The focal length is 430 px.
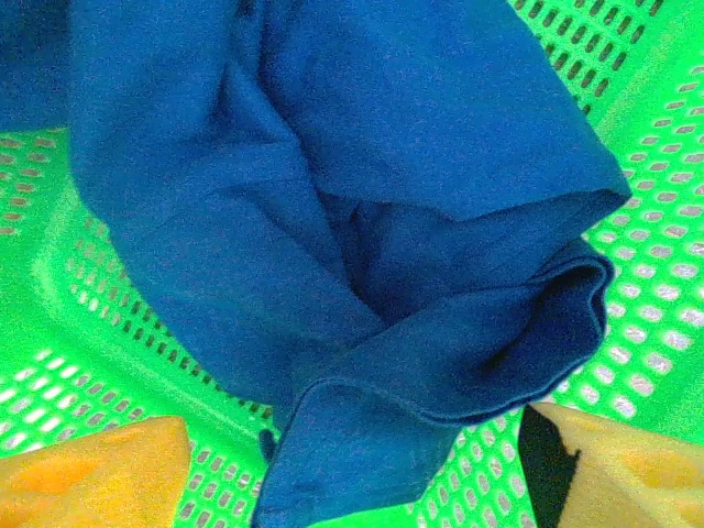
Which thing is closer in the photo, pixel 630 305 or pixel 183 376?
pixel 630 305

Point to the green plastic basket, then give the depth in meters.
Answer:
[649, 330], 0.121 meters

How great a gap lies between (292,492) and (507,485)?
0.07 meters

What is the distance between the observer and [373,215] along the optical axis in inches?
6.71

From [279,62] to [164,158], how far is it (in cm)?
5.2

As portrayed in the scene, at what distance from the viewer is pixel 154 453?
80 millimetres

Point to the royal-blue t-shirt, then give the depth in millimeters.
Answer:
[363,220], 175 millimeters

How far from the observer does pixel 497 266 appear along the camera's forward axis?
149mm

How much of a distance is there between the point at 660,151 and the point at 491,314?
8.6 centimetres

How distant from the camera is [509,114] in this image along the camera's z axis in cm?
13.7

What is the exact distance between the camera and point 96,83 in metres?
0.13

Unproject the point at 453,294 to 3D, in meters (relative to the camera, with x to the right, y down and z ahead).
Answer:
(0.038, 0.010, 0.155)

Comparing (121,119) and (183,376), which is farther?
(183,376)

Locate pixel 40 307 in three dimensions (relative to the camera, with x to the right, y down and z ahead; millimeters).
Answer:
(-147, 20, 205)

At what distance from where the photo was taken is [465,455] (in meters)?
0.16

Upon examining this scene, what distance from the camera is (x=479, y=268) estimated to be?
151 millimetres

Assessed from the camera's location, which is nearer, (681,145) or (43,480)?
(43,480)

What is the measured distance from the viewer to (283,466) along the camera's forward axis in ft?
0.42

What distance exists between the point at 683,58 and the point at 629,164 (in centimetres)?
4.6
